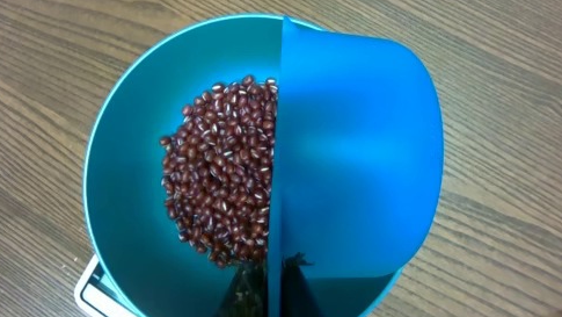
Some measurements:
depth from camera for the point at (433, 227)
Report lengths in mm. 278 mm
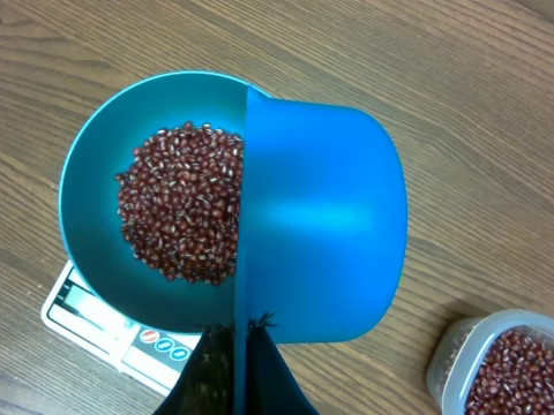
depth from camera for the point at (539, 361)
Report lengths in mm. 326 mm
